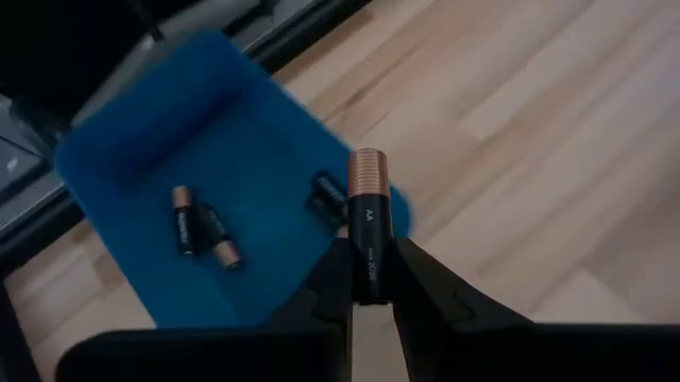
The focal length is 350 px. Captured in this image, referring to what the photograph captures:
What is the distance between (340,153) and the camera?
0.650ft

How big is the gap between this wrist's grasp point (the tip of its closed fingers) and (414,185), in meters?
0.126

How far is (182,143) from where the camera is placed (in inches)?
10.25

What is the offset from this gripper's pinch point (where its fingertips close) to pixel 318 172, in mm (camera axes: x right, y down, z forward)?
(-26, -33, 118)

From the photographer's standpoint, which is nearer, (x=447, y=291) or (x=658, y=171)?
(x=447, y=291)

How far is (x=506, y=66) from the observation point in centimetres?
24.9

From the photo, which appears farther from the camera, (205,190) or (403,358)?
(205,190)

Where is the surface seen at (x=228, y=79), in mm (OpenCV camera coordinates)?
(-80, -82, 243)

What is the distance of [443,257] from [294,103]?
0.421 feet

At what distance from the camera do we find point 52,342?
22.6 cm

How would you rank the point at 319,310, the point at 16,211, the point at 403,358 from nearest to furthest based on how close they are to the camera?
1. the point at 319,310
2. the point at 403,358
3. the point at 16,211

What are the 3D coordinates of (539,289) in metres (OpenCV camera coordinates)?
(0.113, 0.055, 0.196)

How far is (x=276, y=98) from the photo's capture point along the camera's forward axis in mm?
217

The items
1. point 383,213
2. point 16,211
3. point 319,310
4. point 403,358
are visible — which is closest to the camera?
point 319,310

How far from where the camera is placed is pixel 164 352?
0.115ft

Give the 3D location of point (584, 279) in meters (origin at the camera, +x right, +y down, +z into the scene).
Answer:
(0.139, 0.049, 0.195)

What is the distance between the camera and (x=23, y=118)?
24.2 cm

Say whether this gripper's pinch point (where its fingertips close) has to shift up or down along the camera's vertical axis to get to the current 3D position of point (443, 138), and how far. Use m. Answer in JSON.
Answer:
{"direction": "up", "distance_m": 0.057}

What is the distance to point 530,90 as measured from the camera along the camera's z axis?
0.239 m

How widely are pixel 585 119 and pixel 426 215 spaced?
126 millimetres

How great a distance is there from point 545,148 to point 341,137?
0.136 meters

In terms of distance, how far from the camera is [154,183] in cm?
25.4

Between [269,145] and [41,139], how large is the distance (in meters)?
0.156

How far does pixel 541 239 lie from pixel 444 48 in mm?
155

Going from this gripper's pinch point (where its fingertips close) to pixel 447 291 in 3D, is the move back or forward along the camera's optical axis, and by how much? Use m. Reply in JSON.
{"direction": "back", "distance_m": 0.039}

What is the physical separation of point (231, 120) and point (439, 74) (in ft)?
0.526

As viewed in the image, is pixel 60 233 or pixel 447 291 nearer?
pixel 447 291
